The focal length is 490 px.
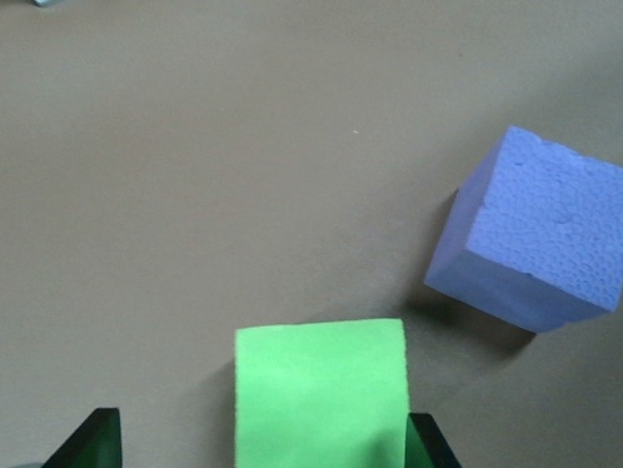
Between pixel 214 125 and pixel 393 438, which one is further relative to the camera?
pixel 214 125

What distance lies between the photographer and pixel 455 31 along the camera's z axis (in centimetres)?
28.8

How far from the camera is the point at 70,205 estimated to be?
0.801 ft

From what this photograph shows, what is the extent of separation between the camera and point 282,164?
0.26 meters

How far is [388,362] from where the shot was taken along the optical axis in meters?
0.17

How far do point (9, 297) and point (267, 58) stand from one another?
0.18m

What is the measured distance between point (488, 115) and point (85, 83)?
22.4 cm

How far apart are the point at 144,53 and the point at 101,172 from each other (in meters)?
0.08

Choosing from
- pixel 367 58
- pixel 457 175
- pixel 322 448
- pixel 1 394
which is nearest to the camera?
pixel 322 448

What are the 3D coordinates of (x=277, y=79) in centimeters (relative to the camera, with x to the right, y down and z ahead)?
(-1.9, -8.6, 27.3)

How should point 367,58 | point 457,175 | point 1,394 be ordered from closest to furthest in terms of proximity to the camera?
point 1,394, point 457,175, point 367,58

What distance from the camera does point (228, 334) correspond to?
0.737 feet

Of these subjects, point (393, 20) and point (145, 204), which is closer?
point (145, 204)

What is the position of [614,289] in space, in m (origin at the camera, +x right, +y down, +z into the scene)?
(0.109, 0.020, 0.177)

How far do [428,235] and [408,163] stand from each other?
1.61 inches

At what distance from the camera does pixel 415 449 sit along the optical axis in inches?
5.33

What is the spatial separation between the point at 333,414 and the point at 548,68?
233 millimetres

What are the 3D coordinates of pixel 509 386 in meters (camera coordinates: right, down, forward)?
(0.090, 0.069, 0.221)

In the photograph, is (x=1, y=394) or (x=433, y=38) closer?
(x=1, y=394)

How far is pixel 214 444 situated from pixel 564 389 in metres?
0.16

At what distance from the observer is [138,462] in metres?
0.20

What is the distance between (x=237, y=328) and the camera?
0.741 ft

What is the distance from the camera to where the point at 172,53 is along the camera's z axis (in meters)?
0.28
